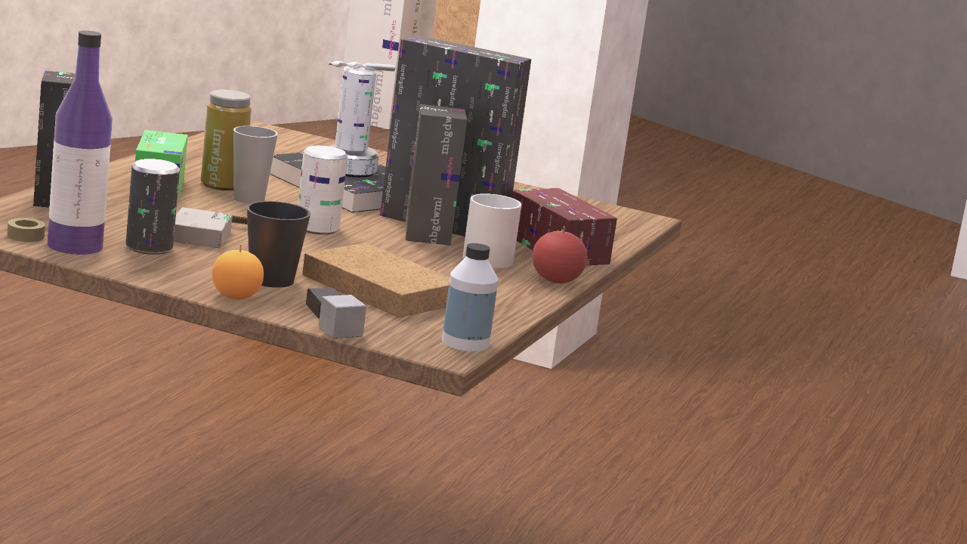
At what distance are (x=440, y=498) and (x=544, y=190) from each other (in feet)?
2.438

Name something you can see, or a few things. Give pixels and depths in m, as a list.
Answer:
- can (152, 206): 2.667 m

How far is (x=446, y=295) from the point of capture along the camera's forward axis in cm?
263.3

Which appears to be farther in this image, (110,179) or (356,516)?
(356,516)

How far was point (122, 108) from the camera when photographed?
5.590 metres

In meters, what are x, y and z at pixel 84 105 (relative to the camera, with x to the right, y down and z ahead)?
(-0.536, -0.224, 2.598)

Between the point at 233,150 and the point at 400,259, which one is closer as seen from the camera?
the point at 400,259

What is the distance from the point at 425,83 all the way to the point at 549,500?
957 millimetres

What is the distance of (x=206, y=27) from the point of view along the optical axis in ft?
18.751

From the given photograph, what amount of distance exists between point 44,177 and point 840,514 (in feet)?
5.494

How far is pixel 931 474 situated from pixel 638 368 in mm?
708

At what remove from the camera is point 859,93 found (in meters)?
6.149

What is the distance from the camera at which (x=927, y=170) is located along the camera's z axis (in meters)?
6.005

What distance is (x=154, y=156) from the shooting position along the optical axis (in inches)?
115.18

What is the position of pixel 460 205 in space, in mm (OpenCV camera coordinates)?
(-35, -102, 2968)

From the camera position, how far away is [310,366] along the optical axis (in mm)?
4052

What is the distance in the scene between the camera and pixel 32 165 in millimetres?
5225

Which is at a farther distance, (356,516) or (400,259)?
(356,516)
